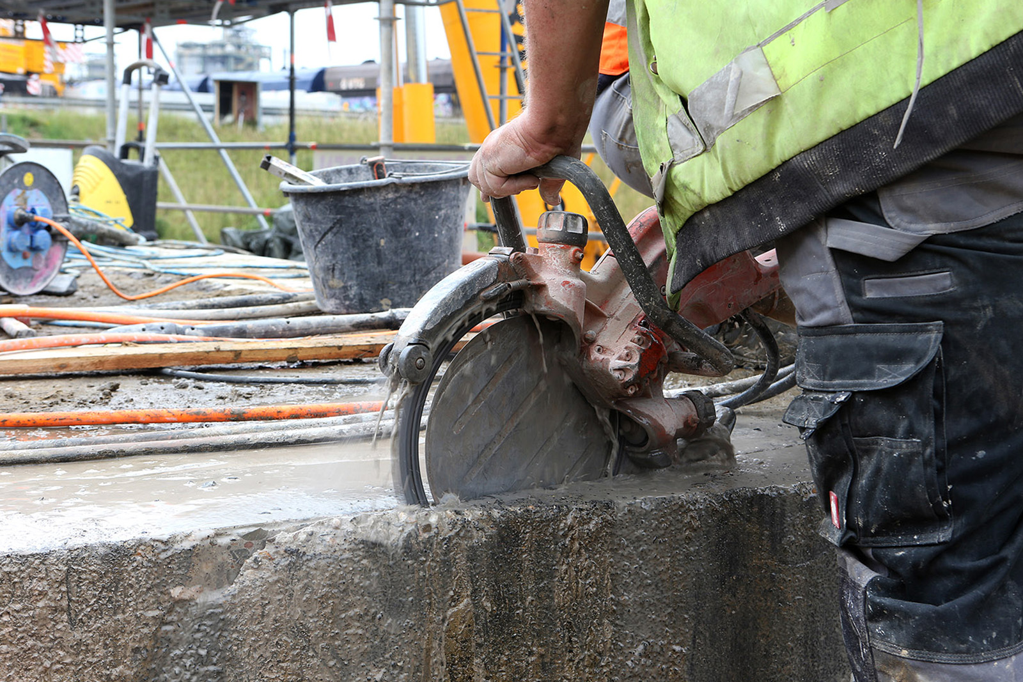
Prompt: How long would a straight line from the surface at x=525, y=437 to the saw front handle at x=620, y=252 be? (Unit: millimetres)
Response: 273

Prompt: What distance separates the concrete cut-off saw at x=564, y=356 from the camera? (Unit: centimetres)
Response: 173.0

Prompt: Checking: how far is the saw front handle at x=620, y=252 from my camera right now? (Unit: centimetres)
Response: 163.8

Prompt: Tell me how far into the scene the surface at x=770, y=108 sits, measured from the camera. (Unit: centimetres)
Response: 138.2

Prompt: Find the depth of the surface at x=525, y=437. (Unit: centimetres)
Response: 172.9

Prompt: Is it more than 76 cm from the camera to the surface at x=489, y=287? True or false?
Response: true

